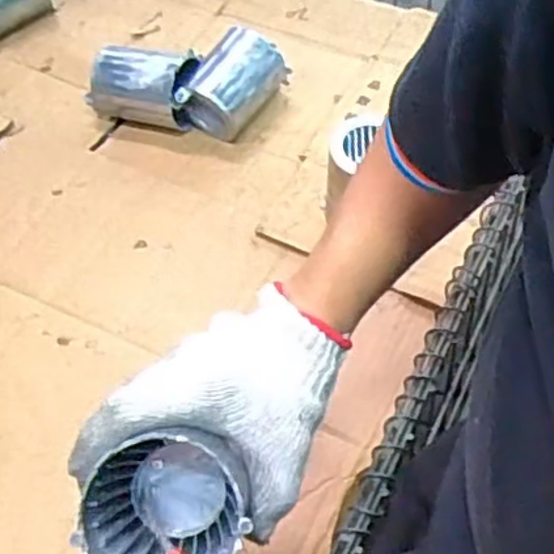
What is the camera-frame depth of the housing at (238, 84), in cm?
95.2
